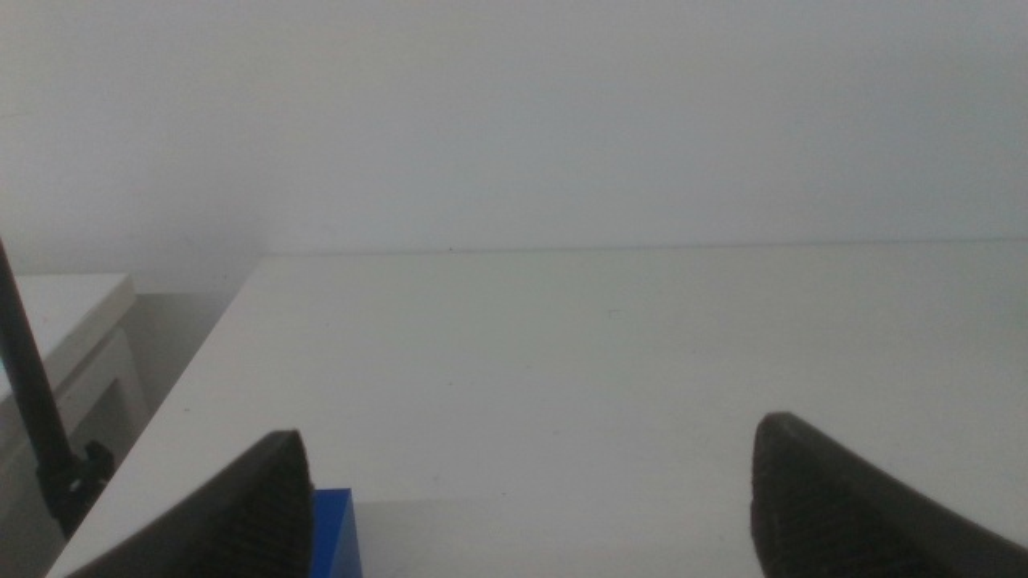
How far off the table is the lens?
26.6 cm.
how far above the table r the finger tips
18.5 cm.
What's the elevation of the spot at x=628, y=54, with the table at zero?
17.1 cm.
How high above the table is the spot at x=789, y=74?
15.0 cm.
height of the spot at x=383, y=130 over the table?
11.7 cm.
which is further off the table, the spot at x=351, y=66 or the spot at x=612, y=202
The spot at x=351, y=66.
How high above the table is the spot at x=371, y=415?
0.0 cm.
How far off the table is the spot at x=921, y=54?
16.3 cm.
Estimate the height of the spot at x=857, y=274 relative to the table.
0.0 cm.
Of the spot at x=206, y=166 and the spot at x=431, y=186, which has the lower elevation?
The spot at x=431, y=186.
